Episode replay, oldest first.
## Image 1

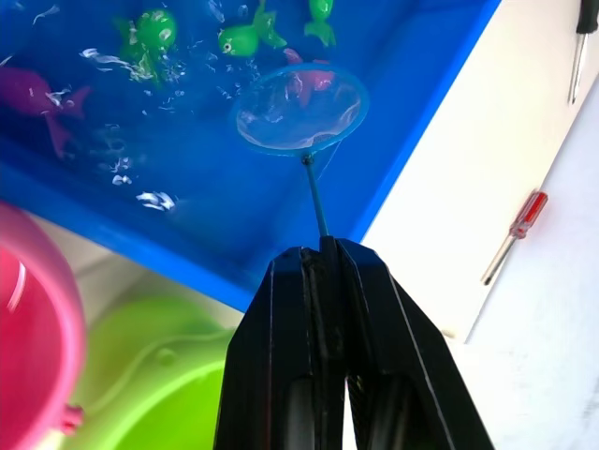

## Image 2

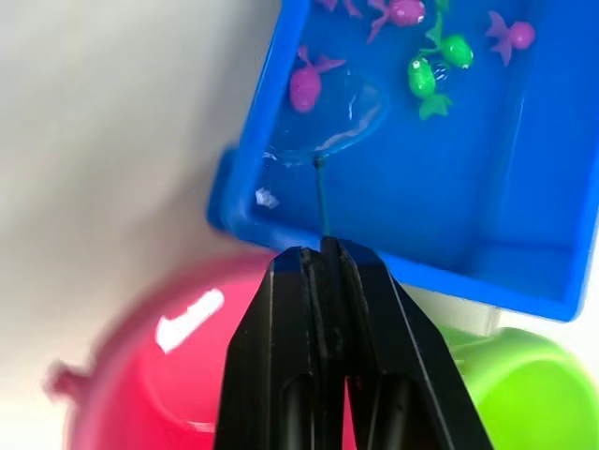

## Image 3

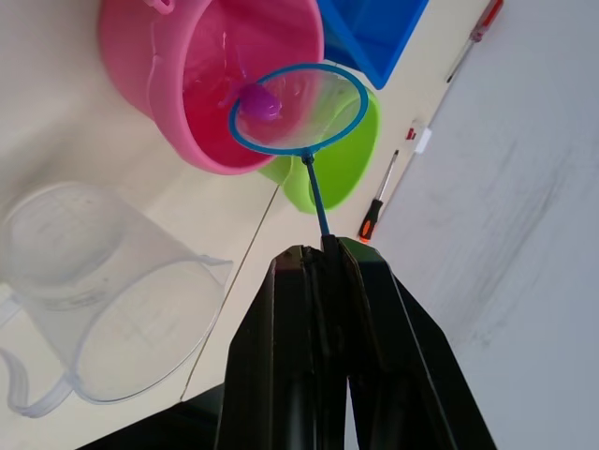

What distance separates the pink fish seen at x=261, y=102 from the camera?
19.4 centimeters

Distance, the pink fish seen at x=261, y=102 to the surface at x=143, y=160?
10.8 centimeters

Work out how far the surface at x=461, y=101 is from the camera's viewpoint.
66.4 centimeters

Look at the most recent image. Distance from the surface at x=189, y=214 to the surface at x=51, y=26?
16.7 centimeters

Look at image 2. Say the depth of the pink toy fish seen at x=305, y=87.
19.6 centimeters

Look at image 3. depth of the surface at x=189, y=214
31.7 centimeters

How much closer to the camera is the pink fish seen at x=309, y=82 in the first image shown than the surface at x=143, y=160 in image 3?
6.5 centimeters

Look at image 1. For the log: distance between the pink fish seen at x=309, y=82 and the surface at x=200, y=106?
5.9 centimeters

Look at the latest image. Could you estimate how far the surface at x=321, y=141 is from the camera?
17.5 centimeters

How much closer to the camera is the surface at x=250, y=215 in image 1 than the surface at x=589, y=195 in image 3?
32.6 centimeters

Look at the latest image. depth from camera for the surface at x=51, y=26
17.9 centimeters

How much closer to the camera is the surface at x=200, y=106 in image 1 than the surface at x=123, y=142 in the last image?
4.1 centimeters

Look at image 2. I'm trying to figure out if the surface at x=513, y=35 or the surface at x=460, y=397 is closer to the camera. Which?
the surface at x=460, y=397

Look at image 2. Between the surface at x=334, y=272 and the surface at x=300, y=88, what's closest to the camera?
the surface at x=334, y=272

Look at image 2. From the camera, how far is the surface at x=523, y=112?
22.1 centimeters

